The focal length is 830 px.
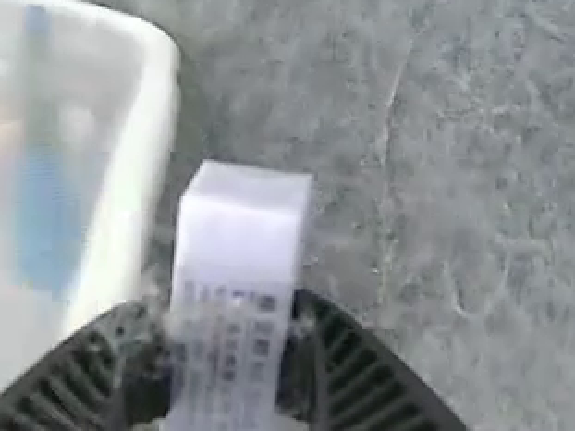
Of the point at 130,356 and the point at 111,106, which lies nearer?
the point at 130,356

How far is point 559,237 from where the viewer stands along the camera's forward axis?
0.957ft

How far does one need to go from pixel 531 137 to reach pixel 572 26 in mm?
43

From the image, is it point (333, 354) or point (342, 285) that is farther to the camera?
point (342, 285)

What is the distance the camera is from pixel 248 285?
0.392 feet

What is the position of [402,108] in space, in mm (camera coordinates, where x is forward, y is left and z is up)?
(299, -41, 39)

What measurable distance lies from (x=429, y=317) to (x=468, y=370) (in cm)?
2.2

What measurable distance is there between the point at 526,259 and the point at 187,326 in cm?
19.6

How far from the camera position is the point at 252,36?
30.6cm

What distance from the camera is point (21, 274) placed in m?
0.308

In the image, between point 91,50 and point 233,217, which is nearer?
point 233,217

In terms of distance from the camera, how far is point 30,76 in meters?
0.313

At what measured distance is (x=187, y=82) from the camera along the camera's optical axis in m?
0.307

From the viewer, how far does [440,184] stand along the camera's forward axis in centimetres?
29.6

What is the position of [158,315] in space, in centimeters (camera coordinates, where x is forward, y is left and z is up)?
(12.6, 1.9, -1.5)

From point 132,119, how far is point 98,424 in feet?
0.653

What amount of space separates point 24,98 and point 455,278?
172 millimetres

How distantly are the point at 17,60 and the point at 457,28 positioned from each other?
6.48 inches

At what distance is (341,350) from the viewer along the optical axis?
119 mm

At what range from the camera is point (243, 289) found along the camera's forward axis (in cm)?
12.0

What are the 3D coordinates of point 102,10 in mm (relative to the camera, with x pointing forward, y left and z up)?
(310, 69, 77)
